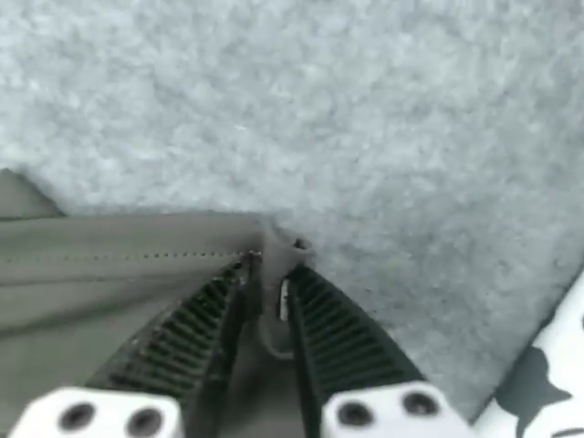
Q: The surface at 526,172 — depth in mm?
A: 108
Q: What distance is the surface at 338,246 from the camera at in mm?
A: 117
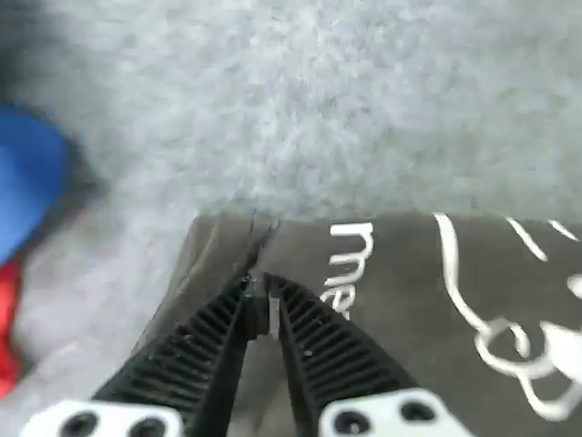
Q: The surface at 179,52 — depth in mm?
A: 123
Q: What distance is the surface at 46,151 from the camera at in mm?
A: 119
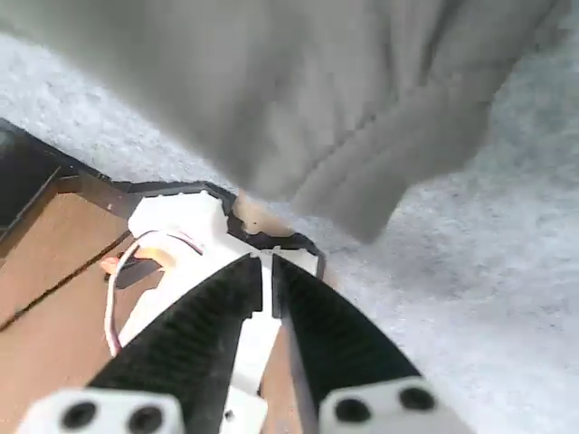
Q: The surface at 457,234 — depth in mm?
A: 152
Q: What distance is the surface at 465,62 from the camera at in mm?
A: 96
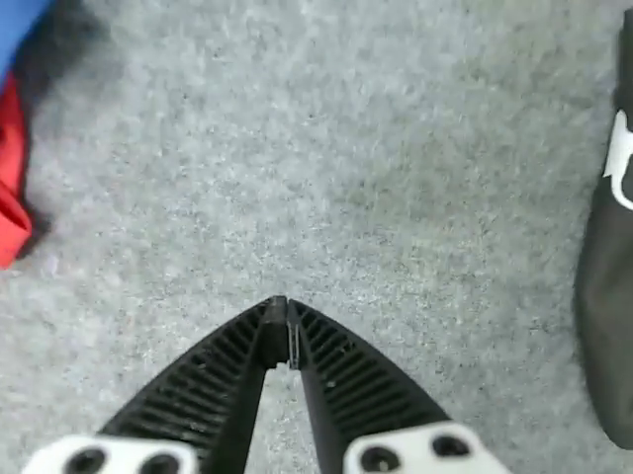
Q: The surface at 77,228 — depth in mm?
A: 169
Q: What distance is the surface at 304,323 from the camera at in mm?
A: 115
